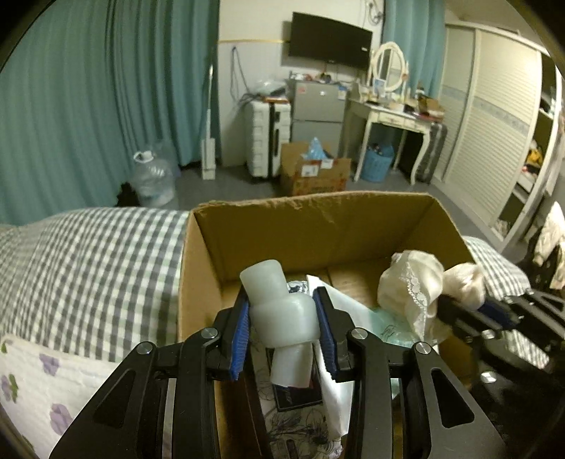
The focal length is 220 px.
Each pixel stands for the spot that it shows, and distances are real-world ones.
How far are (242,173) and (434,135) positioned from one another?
1.889 metres

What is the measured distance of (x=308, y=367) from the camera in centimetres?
9.3

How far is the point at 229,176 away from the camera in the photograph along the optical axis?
1.781m

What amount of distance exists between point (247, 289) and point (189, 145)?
2.021 metres

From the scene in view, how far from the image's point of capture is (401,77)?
4.662 feet

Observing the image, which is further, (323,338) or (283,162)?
(283,162)

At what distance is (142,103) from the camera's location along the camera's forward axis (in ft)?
4.321

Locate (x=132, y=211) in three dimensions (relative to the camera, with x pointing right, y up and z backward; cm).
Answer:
(-22.8, 4.0, -27.9)

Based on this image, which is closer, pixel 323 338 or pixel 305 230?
pixel 323 338

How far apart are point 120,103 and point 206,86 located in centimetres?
77.2

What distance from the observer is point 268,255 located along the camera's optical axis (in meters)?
0.200

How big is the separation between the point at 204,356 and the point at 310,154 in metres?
1.431

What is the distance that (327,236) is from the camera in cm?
19.7

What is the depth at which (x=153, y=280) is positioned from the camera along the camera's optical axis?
0.690 ft

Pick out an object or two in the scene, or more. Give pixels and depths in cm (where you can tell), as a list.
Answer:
- water jug (152, 176)
- floral quilt (35, 381)
- wardrobe (494, 141)
- grey checked bedcover (88, 261)
- open cardboard box (311, 226): 18.1 cm
- floor carton (314, 173): 132.6 cm

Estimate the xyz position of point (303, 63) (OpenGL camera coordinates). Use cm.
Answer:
(19.1, 143.7, -137.0)

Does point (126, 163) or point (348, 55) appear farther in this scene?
point (126, 163)

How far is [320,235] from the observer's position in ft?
0.637
